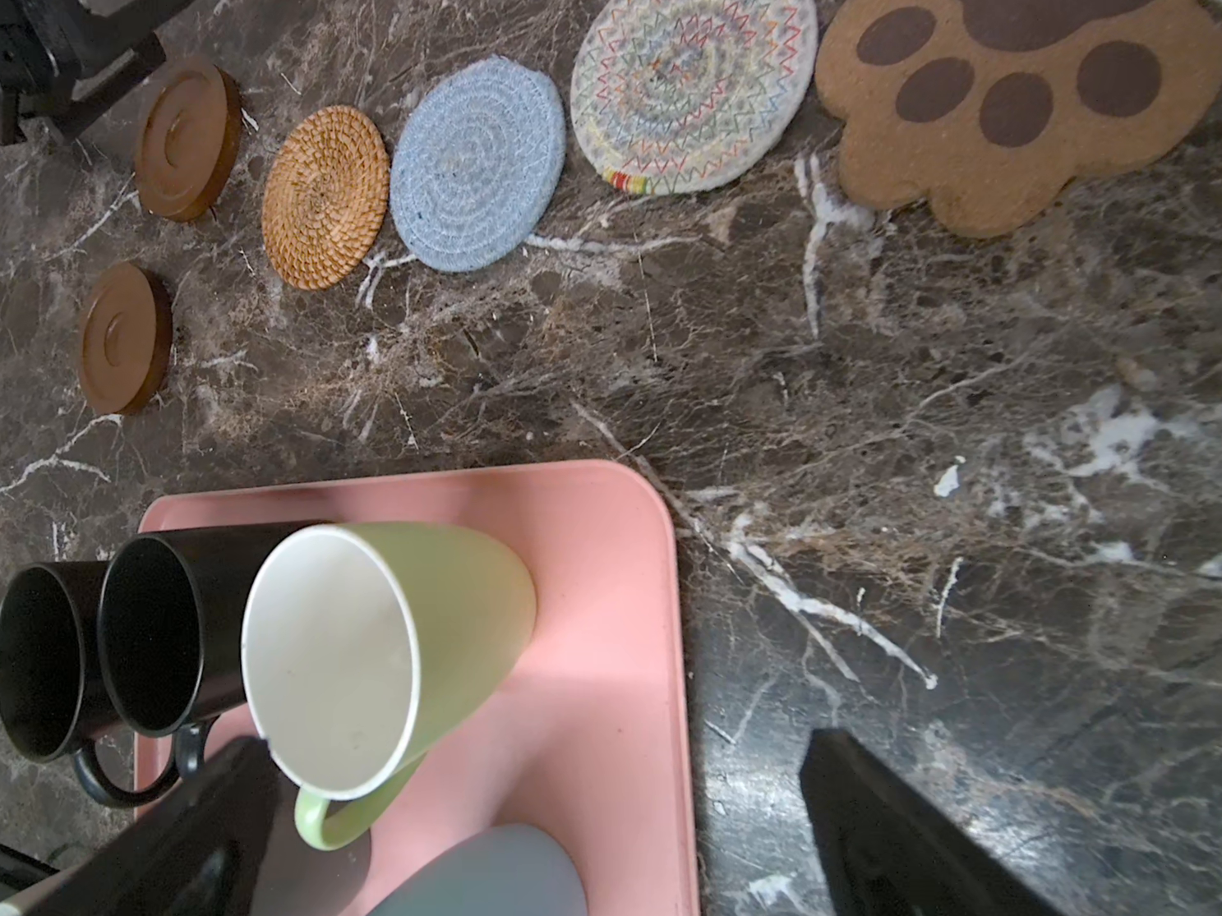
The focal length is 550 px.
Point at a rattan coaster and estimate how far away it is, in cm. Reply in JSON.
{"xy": [324, 207], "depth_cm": 33.4}
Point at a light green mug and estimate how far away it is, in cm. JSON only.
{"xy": [385, 621], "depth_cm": 23.8}
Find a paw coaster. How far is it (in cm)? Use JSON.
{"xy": [1003, 76], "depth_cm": 19.2}
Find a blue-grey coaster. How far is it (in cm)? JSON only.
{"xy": [477, 158], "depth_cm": 29.0}
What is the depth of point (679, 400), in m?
0.24
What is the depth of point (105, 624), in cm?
25.4
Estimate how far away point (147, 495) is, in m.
0.41
